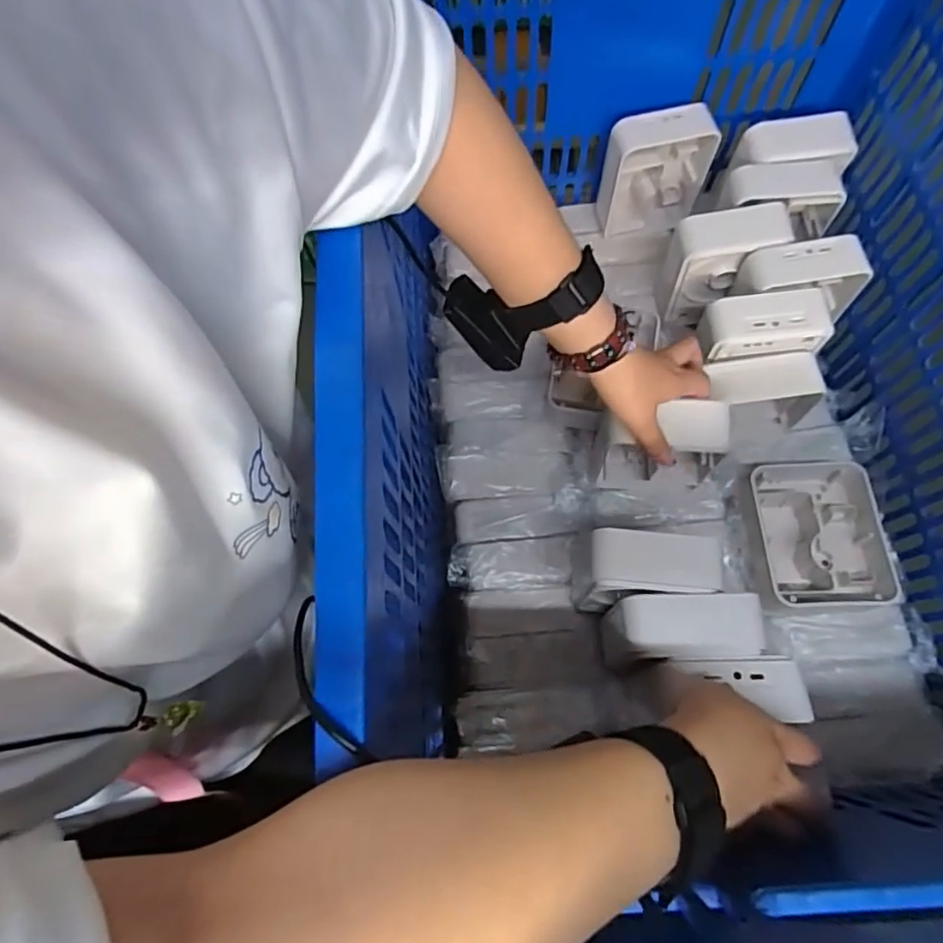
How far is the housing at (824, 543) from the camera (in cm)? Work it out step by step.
Edge pixels: (751, 473), (899, 598)
True size ≈ 17.4 cm
Apparent size = √((899 - 751)² + (598 - 473)²) = 194 px
Focal length ≈ 590 px
Depth = focal length × true size / apparent size = 590 × 17.4 / 194 = 52.9 cm
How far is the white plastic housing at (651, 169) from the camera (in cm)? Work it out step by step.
Edge pixels: (658, 110), (658, 232)
True size ≈ 12.9 cm
Apparent size = 232 - 110 = 122 px
Depth = focal length × true size / apparent size = 590 × 12.9 / 122 = 62.4 cm
